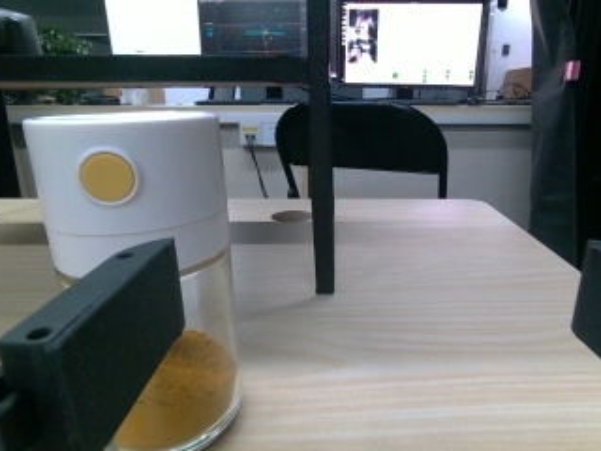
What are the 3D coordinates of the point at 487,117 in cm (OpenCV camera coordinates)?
(70.6, -40.9, 148.1)

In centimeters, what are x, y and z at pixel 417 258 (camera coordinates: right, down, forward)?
(10.5, 2.9, 35.9)

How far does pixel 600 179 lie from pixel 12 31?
7.978 ft

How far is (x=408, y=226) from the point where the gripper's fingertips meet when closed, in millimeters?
355

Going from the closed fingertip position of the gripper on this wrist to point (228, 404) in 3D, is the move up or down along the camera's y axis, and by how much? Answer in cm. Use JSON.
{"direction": "down", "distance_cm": 6.8}

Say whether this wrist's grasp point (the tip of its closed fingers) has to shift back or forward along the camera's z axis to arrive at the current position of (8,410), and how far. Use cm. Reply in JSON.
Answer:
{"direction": "back", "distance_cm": 5.9}

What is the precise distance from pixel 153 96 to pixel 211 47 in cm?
33.6

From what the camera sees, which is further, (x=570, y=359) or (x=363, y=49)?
(x=363, y=49)

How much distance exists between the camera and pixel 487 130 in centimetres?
149.9

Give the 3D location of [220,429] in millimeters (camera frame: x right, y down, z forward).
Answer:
(-32, 83, 169)

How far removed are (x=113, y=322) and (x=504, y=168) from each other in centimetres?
169.4

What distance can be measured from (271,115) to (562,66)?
3.251 feet

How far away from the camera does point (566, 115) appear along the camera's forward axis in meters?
1.145

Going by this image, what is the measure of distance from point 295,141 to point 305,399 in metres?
0.858

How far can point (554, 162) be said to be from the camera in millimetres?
1180

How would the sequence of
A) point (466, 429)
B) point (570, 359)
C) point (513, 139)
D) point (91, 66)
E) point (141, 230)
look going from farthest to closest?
point (513, 139) → point (91, 66) → point (570, 359) → point (466, 429) → point (141, 230)

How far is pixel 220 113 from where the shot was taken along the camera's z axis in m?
1.613

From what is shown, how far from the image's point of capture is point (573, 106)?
1139mm

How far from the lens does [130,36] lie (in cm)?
382.6

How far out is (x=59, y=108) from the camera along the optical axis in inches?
67.21

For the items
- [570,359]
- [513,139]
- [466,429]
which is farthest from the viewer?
[513,139]

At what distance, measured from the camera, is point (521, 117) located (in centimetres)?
145.3

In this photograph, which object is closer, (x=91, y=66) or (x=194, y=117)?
(x=194, y=117)

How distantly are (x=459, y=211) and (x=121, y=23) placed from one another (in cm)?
418.0

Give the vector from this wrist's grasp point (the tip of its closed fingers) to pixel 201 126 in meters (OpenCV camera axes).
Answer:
(-0.053, -0.040, 0.034)

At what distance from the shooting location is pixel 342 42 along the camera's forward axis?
1797 mm
